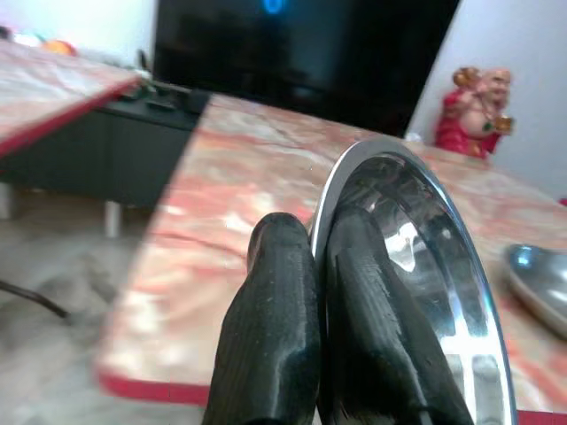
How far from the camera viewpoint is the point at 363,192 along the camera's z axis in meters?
0.153

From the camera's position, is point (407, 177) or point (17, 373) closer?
point (407, 177)

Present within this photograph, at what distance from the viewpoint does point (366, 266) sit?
0.228 feet

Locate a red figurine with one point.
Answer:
[474, 110]

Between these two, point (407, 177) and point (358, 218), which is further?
point (407, 177)

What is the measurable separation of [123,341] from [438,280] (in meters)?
0.185

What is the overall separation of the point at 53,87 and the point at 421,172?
0.657 m

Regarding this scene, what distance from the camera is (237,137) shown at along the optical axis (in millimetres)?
643

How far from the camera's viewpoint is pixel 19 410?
0.801 meters

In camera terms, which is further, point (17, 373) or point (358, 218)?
point (17, 373)

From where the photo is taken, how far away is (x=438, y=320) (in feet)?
0.568

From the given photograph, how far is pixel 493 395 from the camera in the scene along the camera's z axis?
156mm

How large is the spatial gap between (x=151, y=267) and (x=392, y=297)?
0.819 ft

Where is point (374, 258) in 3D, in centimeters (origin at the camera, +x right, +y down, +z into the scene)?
(1.8, 1.0, 7.3)

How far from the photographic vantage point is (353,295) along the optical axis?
0.210 ft

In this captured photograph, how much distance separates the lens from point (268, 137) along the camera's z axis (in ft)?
2.273

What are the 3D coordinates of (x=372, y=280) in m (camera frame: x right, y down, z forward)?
(0.016, 0.013, 0.066)
